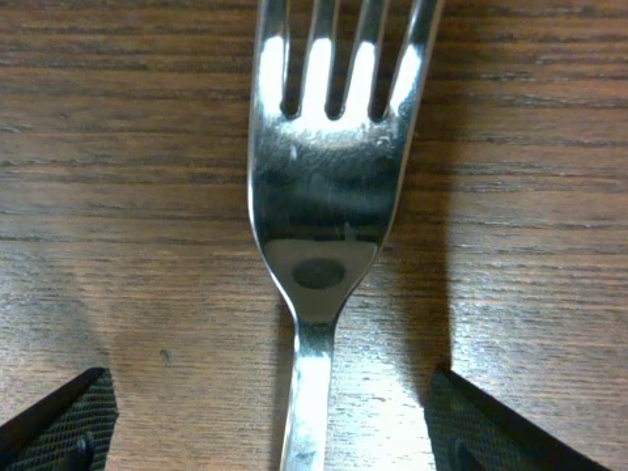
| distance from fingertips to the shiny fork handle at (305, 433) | 1.4 cm. |
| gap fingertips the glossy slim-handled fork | 5.4 cm. |
